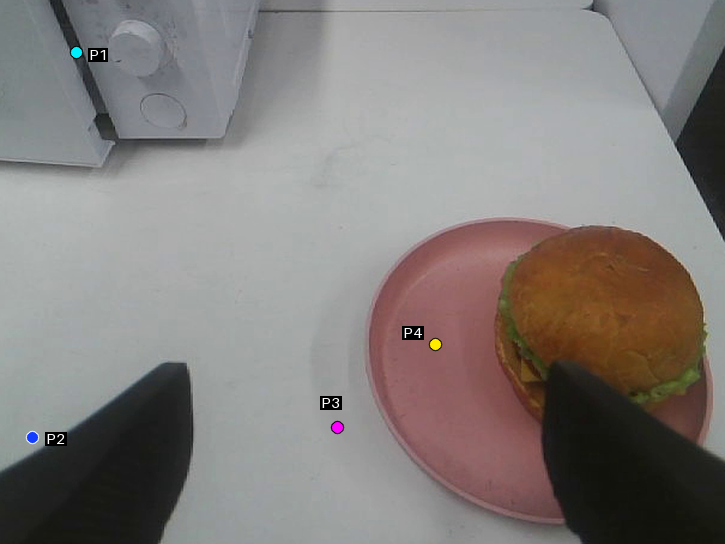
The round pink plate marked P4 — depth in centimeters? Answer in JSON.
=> {"result_cm": 39.1}
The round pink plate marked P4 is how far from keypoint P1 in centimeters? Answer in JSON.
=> {"result_cm": 34.6}
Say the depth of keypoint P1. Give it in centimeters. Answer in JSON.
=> {"result_cm": 45.4}
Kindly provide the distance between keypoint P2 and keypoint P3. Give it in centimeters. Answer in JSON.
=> {"result_cm": 18.4}
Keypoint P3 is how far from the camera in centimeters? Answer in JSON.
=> {"result_cm": 36.9}
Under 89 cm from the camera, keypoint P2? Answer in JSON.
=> {"result": true}
